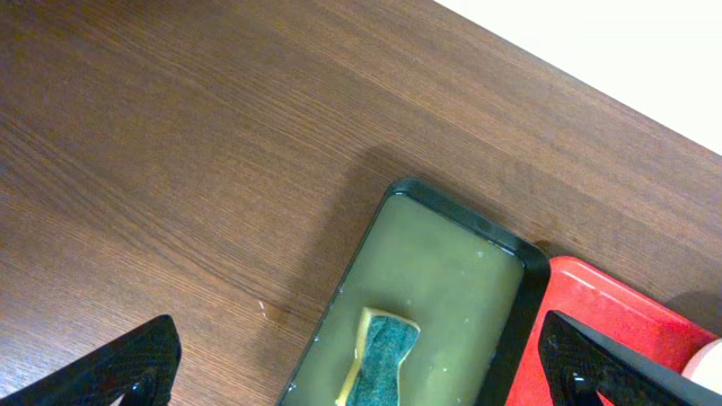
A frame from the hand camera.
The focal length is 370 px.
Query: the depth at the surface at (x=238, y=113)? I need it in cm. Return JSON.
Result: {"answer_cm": 39}
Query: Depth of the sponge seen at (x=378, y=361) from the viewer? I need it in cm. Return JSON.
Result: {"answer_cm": 34}
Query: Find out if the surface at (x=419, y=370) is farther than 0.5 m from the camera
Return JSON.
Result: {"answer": false}
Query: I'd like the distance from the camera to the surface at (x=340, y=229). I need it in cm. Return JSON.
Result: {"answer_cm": 38}
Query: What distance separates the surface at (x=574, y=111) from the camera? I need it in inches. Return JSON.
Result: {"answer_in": 18}
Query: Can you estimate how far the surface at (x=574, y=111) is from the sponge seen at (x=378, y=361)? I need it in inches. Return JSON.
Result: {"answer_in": 15}
